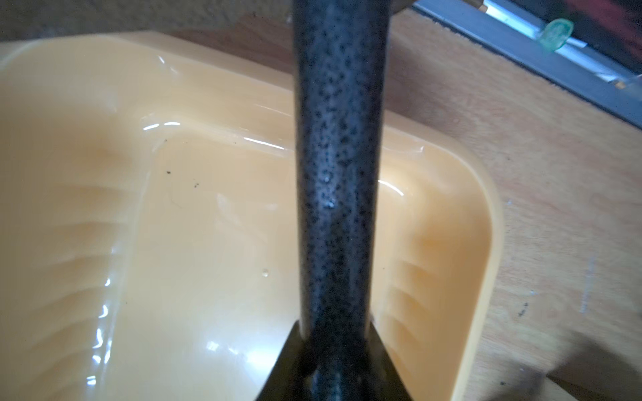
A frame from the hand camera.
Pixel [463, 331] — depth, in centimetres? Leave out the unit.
12.8
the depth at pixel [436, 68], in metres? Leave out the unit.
0.180
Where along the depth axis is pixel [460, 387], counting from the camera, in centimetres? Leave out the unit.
12.6
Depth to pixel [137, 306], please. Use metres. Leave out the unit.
0.159
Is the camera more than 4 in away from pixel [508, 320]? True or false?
True
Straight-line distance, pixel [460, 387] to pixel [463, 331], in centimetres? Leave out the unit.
2.9
